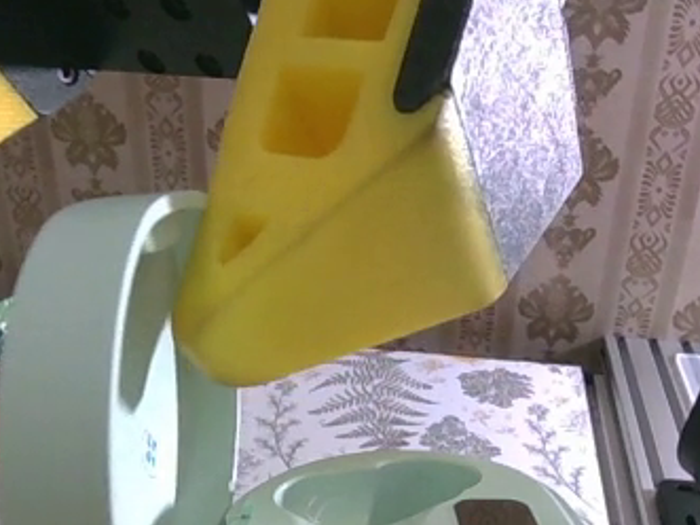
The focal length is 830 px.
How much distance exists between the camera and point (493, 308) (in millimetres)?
751

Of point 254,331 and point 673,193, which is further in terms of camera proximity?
point 673,193

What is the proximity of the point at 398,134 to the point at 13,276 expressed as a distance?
0.808 metres

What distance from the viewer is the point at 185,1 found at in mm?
165

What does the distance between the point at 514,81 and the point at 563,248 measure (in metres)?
0.648

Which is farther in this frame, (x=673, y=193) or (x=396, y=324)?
(x=673, y=193)

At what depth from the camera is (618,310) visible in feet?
2.407

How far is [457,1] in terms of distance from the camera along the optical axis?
8.2 centimetres

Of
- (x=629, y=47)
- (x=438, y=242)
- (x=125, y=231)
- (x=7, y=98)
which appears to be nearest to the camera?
(x=125, y=231)

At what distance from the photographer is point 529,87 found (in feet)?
0.323

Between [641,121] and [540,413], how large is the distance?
0.250m

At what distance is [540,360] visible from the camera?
76.5 centimetres

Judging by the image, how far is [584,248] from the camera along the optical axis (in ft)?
2.347

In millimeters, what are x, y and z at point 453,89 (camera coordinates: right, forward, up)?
(10, 80, 16)

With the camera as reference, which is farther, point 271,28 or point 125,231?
point 271,28

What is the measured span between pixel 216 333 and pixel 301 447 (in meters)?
0.523

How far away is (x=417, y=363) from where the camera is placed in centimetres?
70.0

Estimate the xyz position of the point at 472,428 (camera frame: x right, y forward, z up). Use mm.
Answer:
(93, 615, -126)

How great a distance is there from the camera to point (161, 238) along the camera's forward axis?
0.266 feet

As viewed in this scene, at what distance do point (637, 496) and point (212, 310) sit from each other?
0.535 m

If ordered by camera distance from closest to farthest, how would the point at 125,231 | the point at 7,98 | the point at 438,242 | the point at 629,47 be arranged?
1. the point at 125,231
2. the point at 438,242
3. the point at 7,98
4. the point at 629,47

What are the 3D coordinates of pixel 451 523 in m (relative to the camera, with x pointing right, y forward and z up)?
(0.011, 0.084, -0.027)

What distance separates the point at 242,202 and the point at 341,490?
0.114 ft
